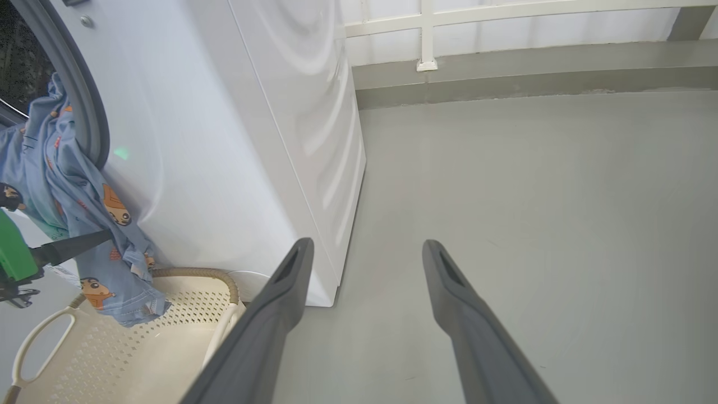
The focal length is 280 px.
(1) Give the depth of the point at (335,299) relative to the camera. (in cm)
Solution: 44.4
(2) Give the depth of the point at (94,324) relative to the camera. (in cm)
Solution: 39.6
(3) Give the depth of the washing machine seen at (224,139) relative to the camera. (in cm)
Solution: 22.0
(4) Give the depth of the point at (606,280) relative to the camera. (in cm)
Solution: 38.1
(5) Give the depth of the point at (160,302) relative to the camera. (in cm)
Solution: 38.1
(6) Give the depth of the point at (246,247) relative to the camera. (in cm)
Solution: 33.3
